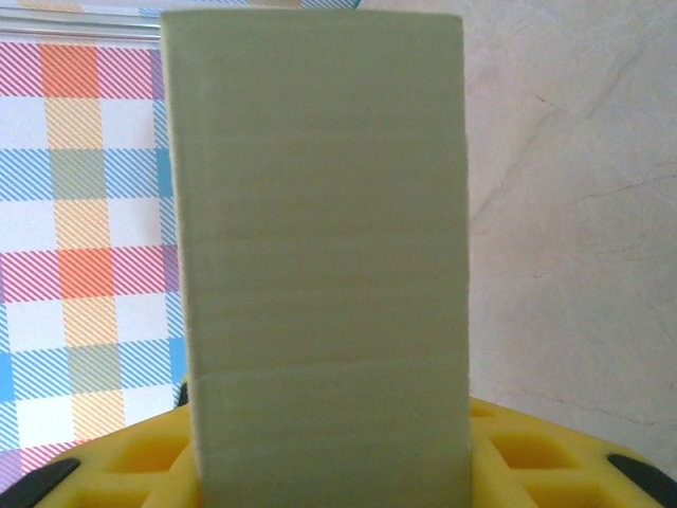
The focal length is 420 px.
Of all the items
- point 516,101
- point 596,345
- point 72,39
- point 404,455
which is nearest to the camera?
point 404,455

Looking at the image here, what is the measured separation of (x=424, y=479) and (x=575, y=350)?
0.754 ft

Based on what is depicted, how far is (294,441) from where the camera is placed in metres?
0.059

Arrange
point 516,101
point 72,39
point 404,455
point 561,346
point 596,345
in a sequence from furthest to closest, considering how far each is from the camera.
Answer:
point 72,39
point 516,101
point 561,346
point 596,345
point 404,455

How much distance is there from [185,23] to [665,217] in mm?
222

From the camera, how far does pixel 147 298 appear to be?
748 mm

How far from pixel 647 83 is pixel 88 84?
799 mm

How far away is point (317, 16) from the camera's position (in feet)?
0.174

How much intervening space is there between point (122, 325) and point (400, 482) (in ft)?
2.562

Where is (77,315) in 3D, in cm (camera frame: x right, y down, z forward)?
(-44.1, 10.4, 71.1)

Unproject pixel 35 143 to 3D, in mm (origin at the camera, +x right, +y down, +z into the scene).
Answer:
(-500, -188, 690)

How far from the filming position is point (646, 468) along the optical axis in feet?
0.197

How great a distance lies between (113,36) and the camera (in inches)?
27.73

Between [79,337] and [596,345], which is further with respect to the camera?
[79,337]

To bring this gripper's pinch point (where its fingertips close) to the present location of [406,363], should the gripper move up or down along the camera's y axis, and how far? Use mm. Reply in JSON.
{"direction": "up", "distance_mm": 19}

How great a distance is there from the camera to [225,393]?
5.7cm

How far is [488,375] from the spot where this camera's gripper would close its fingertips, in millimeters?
286

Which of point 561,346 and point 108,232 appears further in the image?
point 108,232

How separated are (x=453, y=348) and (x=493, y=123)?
29.9cm

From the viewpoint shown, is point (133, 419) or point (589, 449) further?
point (133, 419)

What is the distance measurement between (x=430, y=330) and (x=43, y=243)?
809 mm

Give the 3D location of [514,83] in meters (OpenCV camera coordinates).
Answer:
(0.127, -0.121, 0.289)

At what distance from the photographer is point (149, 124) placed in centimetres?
73.9

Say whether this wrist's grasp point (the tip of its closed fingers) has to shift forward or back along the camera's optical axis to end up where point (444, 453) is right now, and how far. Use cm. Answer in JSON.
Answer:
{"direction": "back", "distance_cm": 3.1}

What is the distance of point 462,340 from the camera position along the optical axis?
0.061 metres

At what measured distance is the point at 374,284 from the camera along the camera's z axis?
5.9 cm

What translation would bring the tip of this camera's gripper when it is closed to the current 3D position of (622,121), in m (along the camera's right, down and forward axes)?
(0.146, -0.103, 0.116)
